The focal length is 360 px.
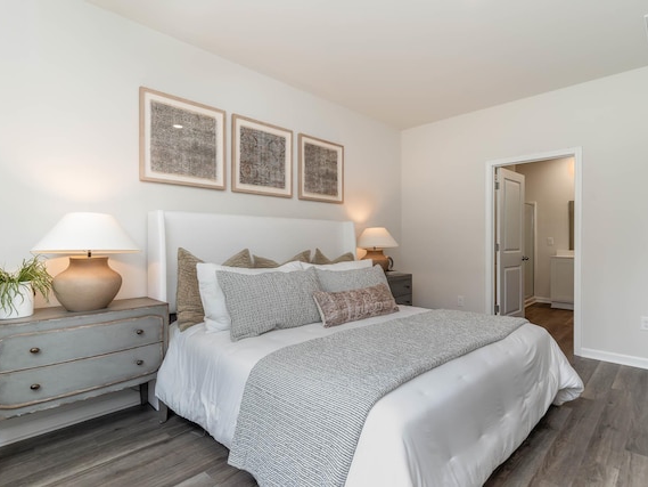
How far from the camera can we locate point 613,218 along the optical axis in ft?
10.7

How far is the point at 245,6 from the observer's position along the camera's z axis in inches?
91.3

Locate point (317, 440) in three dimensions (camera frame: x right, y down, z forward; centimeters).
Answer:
(-2, 71, 130)

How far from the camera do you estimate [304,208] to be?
3.65 m

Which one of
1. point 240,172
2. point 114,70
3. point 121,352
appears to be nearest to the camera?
point 121,352

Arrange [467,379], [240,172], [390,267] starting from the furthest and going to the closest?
[390,267]
[240,172]
[467,379]

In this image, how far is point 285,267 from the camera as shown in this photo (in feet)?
8.85

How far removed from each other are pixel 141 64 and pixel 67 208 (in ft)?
3.68

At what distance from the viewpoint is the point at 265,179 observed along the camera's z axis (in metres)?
3.28

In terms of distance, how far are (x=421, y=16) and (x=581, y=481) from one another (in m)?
2.76

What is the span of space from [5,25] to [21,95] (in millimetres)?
374

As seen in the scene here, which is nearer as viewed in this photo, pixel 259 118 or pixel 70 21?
pixel 70 21

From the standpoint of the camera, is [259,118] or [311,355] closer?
[311,355]

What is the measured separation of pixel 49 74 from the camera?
7.20 feet

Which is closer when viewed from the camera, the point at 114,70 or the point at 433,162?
the point at 114,70

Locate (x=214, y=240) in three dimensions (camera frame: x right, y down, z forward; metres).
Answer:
(-0.83, -0.03, 2.77)

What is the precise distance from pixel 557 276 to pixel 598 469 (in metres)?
4.62

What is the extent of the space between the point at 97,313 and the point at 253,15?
82.3 inches

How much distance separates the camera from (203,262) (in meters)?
2.53

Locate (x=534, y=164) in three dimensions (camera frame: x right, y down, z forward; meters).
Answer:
(3.57, -1.33, 6.05)

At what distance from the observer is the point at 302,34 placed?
262cm

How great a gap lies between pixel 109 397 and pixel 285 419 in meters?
1.65

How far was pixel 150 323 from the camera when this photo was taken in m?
2.18
